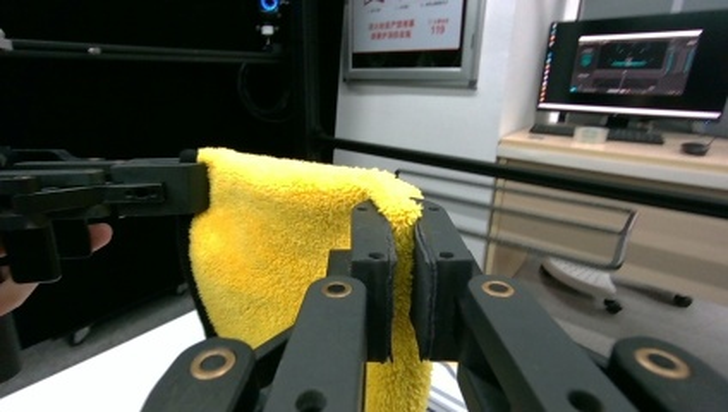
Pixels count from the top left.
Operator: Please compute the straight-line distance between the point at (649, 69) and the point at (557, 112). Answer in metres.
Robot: It's about 0.337 metres.
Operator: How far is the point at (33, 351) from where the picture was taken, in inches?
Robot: I'd estimate 53.9 inches.
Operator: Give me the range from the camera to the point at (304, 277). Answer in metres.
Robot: About 0.153 metres from the camera.
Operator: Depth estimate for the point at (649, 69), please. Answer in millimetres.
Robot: About 1346 millimetres.
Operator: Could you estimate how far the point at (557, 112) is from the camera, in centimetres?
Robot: The depth is 158.9 centimetres.
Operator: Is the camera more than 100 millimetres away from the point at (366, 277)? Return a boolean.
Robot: False
